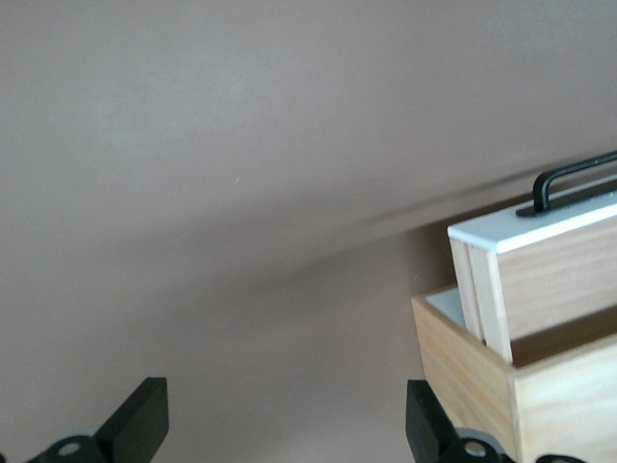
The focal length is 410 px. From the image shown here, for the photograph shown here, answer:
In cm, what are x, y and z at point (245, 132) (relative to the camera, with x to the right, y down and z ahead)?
(-7.0, -10.9, 45.1)

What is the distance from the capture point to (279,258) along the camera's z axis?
19.25 inches

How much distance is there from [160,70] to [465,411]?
49.6cm

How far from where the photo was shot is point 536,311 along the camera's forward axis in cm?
43.1

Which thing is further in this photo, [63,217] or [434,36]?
[434,36]

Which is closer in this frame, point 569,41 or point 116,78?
point 116,78

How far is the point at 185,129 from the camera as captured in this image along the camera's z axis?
1.438 feet

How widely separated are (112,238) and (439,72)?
1.379 ft

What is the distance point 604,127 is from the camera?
543 millimetres

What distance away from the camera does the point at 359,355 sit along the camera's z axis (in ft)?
1.762

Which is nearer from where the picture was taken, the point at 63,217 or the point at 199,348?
the point at 63,217

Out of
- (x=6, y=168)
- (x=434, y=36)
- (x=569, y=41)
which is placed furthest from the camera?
(x=569, y=41)

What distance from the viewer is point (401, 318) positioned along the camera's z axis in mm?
539

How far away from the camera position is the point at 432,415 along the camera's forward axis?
0.395 ft

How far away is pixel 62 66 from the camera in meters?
0.404

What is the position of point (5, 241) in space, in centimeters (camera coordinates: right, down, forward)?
(-31.7, 1.1, 42.6)

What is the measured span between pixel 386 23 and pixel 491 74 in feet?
0.483

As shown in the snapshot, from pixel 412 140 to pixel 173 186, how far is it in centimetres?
28.5

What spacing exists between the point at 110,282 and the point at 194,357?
0.432 feet

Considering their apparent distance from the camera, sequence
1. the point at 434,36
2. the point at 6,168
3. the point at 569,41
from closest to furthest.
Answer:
the point at 6,168 → the point at 434,36 → the point at 569,41

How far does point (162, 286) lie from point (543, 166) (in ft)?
1.669

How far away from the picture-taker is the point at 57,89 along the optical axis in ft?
1.334

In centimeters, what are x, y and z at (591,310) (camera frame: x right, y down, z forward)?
(31.4, 8.7, 44.2)
